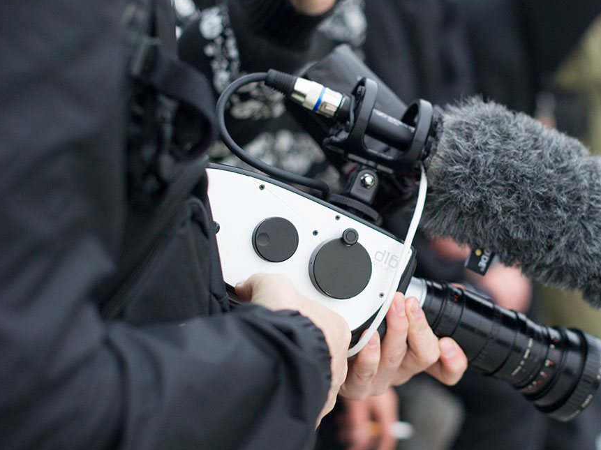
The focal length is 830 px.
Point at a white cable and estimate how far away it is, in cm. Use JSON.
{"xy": [400, 266], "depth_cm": 51.5}
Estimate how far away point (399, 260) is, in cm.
51.6
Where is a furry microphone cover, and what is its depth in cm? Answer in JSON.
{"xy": [560, 208], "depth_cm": 52.1}
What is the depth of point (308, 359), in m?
0.42
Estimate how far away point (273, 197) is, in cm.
50.4
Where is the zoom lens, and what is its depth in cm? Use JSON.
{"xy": [516, 347], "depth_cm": 56.9}
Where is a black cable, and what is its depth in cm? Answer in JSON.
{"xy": [246, 154], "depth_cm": 51.1}
